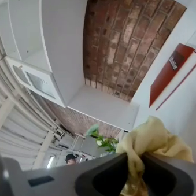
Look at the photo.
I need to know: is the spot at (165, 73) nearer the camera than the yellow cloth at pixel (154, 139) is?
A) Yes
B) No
B
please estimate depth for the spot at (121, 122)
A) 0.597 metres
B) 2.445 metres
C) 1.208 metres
A
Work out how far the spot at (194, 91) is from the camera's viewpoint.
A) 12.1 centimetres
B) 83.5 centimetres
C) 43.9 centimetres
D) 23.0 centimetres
A
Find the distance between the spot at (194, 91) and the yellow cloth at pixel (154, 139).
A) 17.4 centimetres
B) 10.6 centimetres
A
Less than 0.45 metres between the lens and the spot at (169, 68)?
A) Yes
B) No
A
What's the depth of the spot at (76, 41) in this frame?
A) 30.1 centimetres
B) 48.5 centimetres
B
